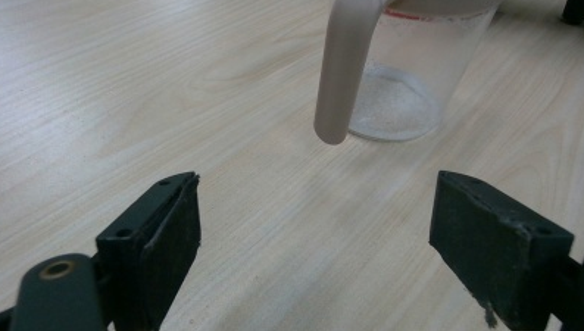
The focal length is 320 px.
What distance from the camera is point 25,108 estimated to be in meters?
0.203

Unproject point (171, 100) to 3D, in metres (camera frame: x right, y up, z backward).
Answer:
(-0.080, 0.043, -0.211)

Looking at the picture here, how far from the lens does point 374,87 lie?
0.165 meters

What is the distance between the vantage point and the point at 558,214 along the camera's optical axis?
16.2 cm

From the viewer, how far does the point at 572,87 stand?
0.233 meters

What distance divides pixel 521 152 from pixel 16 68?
0.345 meters

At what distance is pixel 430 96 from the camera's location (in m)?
0.169

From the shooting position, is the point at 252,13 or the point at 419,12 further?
the point at 252,13

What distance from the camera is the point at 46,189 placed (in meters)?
0.164

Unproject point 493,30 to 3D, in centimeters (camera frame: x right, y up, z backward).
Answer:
(18.1, 12.2, -28.5)

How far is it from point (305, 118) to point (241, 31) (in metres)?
0.119

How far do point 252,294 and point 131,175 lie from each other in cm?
9.3

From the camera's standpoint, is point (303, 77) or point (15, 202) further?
point (303, 77)

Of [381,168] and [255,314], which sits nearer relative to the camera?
[255,314]

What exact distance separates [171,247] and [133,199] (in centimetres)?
9.7

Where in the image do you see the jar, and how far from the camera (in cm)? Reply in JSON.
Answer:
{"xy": [412, 71], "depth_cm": 15.5}

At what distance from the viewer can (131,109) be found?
0.672 feet

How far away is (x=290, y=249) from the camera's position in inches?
5.78
